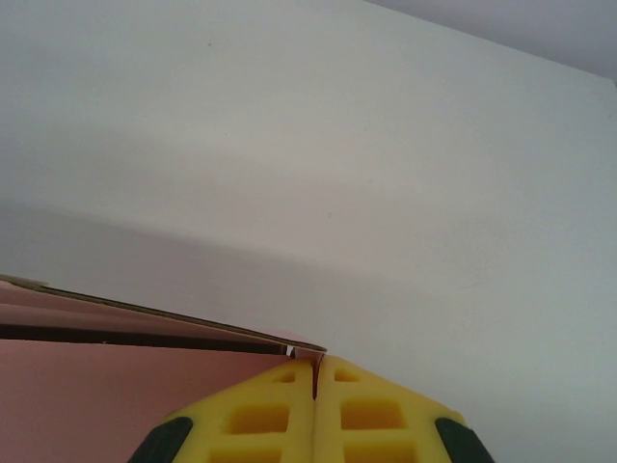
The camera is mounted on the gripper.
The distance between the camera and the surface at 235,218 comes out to 25.2 cm.
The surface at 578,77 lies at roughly 47.9 cm from the camera.
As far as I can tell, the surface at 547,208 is 33.0 cm from the camera.
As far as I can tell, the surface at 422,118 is 35.8 cm from the camera.
